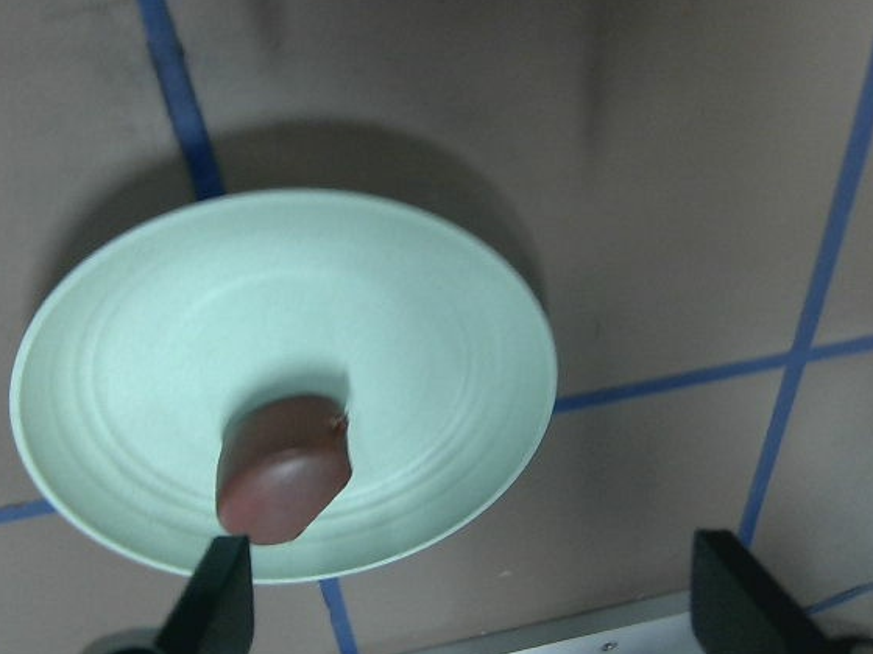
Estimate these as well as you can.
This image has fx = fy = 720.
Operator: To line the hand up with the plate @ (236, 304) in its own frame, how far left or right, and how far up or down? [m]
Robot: left 0.076 metres and up 0.042 metres
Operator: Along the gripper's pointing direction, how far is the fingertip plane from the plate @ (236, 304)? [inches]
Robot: ~4.1 inches
